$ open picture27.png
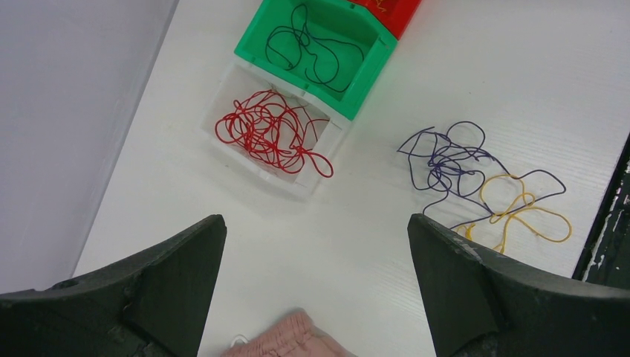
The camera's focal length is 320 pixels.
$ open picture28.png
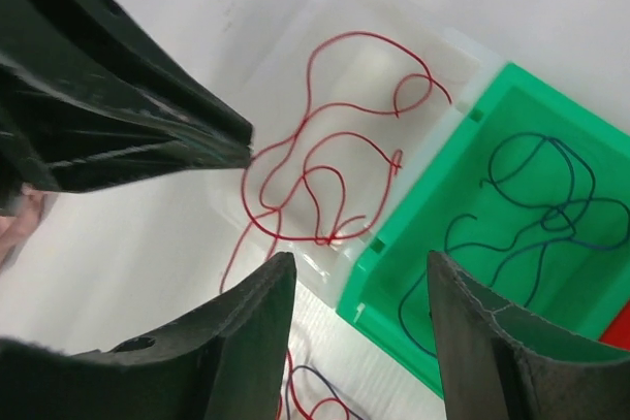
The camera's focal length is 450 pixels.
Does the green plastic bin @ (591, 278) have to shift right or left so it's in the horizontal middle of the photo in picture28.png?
left
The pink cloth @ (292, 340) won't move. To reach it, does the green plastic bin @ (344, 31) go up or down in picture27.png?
down
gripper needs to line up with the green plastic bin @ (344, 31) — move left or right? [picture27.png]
right
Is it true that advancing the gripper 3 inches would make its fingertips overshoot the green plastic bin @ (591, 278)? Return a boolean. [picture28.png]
True
